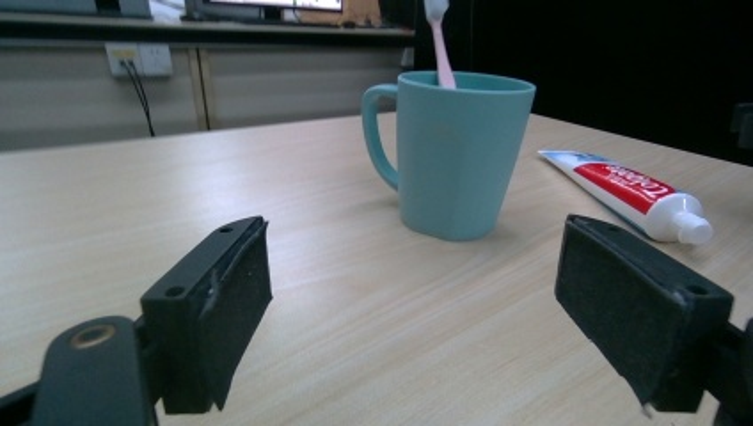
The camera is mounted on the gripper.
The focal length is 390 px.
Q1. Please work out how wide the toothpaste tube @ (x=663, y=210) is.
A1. 0.036 metres.

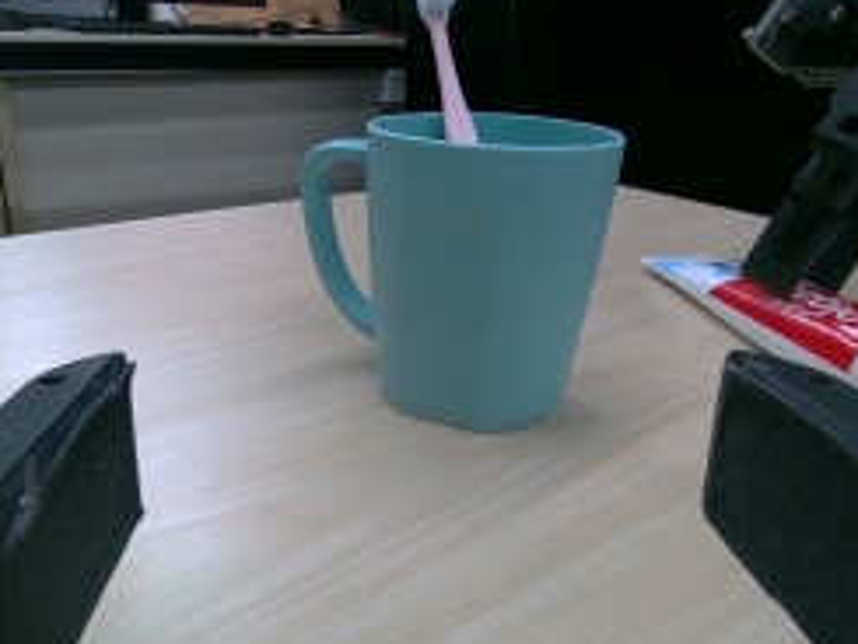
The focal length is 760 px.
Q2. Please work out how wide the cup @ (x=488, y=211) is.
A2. 0.112 metres.

